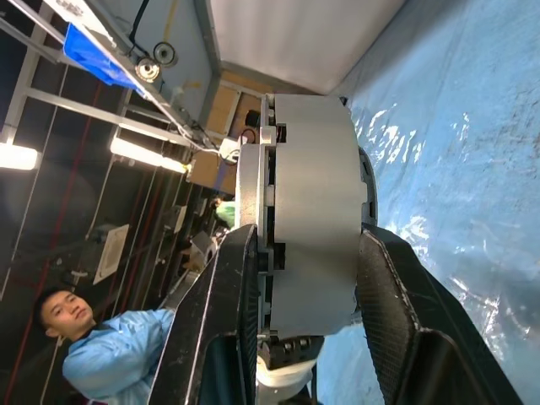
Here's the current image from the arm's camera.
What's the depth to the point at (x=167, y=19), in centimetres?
~59.3 centimetres
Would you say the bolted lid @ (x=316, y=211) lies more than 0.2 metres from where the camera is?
no
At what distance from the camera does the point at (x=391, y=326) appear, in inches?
~2.7 inches
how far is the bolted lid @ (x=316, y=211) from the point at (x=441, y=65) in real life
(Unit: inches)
~16.5 inches
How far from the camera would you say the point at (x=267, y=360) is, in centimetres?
~21.5 centimetres
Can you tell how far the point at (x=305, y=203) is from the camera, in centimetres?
~9.2 centimetres
